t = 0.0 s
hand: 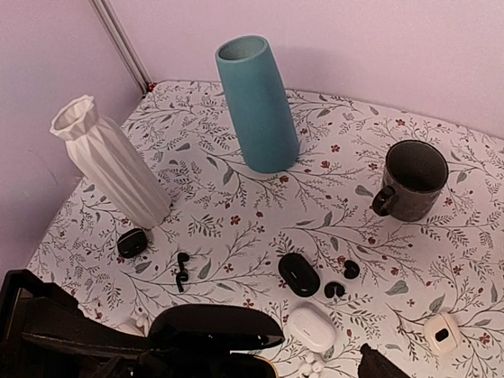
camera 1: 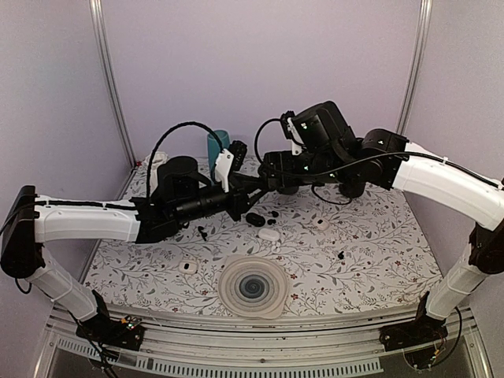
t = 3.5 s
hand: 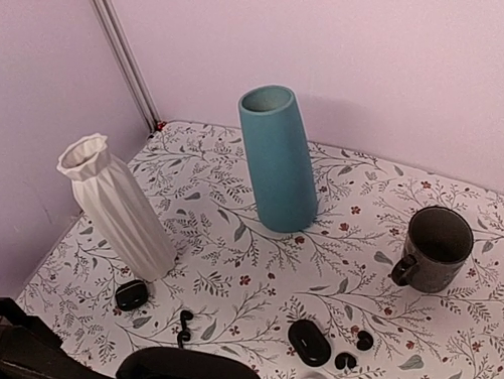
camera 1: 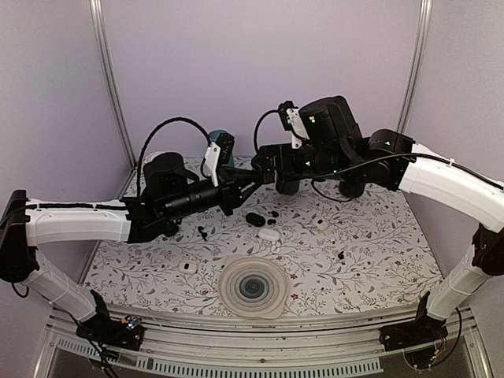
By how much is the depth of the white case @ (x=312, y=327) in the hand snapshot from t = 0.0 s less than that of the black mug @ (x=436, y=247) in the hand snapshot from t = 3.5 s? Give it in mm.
71 millimetres.
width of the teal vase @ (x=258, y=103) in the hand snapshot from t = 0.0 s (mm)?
81 millimetres.
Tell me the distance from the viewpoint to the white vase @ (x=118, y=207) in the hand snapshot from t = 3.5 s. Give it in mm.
410 millimetres.
